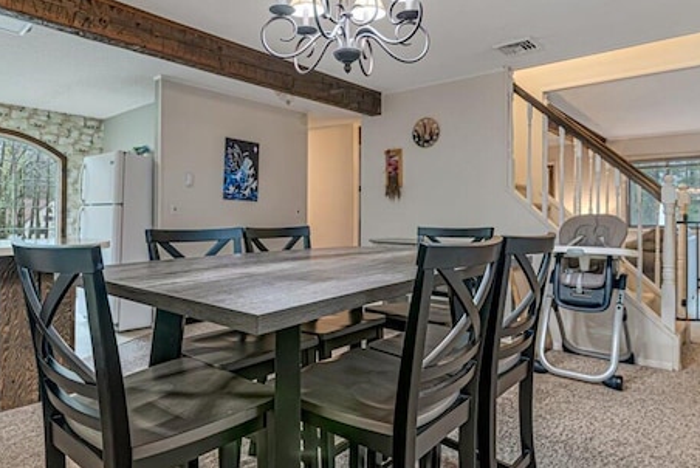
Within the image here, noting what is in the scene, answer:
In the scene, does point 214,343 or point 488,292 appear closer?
point 488,292

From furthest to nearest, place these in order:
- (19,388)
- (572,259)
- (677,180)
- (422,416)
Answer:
(677,180), (572,259), (19,388), (422,416)

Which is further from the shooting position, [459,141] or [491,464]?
[459,141]

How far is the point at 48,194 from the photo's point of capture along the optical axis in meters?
5.71

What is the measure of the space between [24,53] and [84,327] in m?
2.55

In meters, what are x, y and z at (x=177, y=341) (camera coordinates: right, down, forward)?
(-0.60, 0.37, 1.58)

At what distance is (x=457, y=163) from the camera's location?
15.2 ft

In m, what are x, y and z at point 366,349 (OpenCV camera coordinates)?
(0.05, 0.39, 1.58)

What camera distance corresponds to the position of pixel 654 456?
217cm

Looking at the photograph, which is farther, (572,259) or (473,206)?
(473,206)

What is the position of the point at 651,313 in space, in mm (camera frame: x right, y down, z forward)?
(2152, 568, 3517)

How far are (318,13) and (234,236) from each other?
1.12 meters

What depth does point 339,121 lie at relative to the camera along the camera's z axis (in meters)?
5.90

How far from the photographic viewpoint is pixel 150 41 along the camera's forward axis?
2962 millimetres

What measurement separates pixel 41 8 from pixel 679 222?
16.2 feet

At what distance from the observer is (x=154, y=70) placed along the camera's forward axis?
13.0 ft

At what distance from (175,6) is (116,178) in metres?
1.84

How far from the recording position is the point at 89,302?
2.97 feet

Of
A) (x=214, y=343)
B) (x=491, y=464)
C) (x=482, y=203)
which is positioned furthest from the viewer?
(x=482, y=203)

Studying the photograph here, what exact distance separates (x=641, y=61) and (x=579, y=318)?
257 centimetres

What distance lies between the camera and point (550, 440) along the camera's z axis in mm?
2291

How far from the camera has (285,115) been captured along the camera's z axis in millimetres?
5293

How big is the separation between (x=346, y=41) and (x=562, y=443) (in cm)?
210
